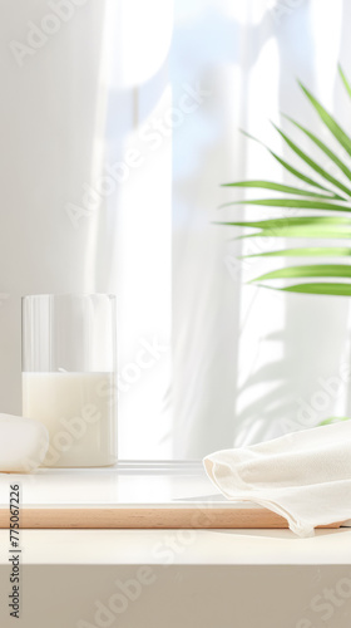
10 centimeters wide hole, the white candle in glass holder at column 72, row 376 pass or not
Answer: yes
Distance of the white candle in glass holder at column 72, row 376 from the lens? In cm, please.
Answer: 102.7 centimeters
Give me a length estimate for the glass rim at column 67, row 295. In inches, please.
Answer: 3.1 inches
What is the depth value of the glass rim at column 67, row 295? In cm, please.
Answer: 103.3 centimeters
